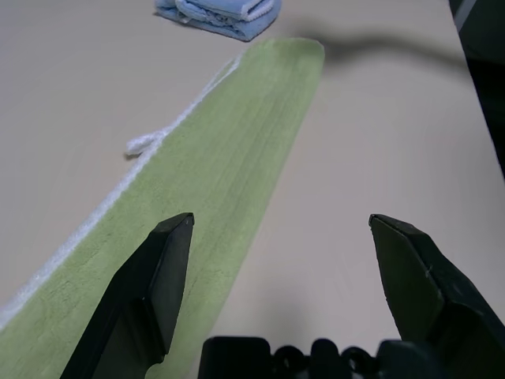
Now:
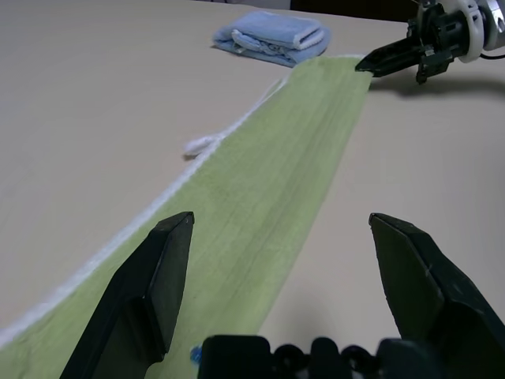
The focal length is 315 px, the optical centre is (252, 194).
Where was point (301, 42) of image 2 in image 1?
[249, 12]
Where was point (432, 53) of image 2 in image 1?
moved
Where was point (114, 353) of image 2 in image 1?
on the gripper
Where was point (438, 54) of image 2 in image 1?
moved
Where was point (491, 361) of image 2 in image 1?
on the gripper
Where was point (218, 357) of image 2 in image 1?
on the gripper
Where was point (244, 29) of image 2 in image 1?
out of view
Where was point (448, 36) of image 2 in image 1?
moved
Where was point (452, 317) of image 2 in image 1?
on the gripper
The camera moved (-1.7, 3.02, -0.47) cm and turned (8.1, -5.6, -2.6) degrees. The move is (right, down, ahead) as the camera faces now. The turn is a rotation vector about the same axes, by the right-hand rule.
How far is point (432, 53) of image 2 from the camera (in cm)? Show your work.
Same point in image 1: it moved, so can't triangulate
Estimated depth ≈ 29.7 cm
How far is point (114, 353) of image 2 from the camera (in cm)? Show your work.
Same point in image 1: it moves with the camera, so can't triangulate
Estimated depth ≈ 6.6 cm
